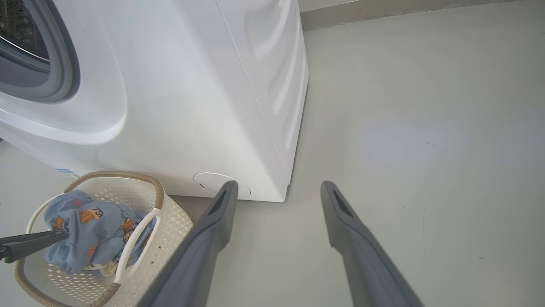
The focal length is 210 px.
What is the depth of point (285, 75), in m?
0.38
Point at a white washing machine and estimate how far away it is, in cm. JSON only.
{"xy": [154, 86], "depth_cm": 20.7}
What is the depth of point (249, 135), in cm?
24.8
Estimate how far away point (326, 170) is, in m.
0.43
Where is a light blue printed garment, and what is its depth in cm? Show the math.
Location: (99, 223)
Edge pixels: (76, 272), (99, 202)
Size in pixels = √((99 - 76)² + (272 - 202)²) = 74 px
True size ≈ 12.4 cm
Distance from the camera = focal length · true size / size in pixels = 210 · 12.4 / 74 = 35.2 cm
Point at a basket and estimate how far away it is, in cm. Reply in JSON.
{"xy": [59, 289], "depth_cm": 33.2}
